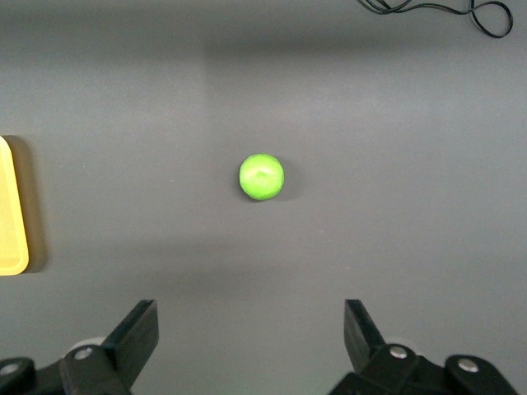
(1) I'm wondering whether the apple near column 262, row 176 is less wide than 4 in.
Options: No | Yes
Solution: Yes
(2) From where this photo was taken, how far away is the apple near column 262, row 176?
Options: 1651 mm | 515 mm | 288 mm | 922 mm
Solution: 515 mm
